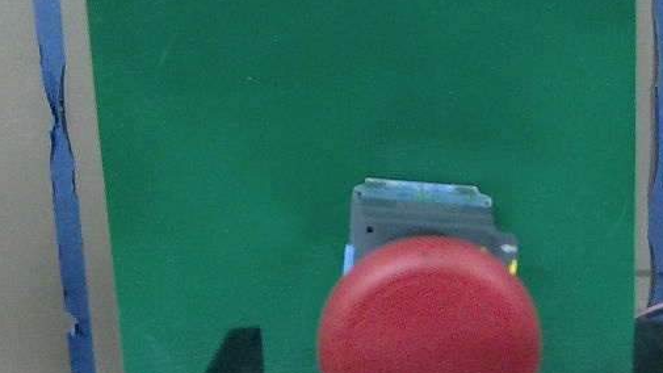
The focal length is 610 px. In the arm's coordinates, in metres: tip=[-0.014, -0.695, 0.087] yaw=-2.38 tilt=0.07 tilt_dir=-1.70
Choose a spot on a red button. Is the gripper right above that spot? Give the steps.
Red button: pixel (429, 340)
Going straight down, the gripper lands at: (444, 338)
Gap right in the image ≈ -0.006 m
Gap up in the image ≈ 0.011 m
Image right, in the arm's axes = (cos(yaw), sin(yaw)) = (cos(-2.38), sin(-2.38)) = (-0.724, -0.690)
Image up, in the arm's axes = (-sin(yaw), cos(yaw)) = (0.690, -0.724)
Move = gap right × image right + gap up × image up = -0.006 × (-0.724, -0.690) + 0.011 × (0.690, -0.724) = (0.012, -0.004) m
New position = tip + move = (-0.014, -0.695) + (0.012, -0.004) = (-0.002, -0.699) m
Distance to move = √(0.012² + (-0.004)²) = 0.013 m
Lined up (within 0.02 m)? 0.013 < 0.02, so yes
